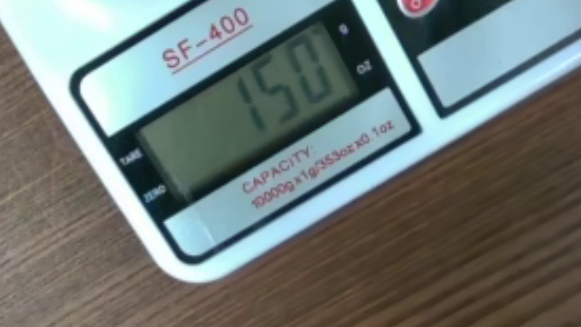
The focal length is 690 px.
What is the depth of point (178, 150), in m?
0.166
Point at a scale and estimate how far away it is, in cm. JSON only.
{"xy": [263, 62], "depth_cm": 16.3}
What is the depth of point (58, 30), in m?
0.159
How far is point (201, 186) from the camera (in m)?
0.168
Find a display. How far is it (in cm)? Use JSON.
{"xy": [233, 123], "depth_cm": 16.5}
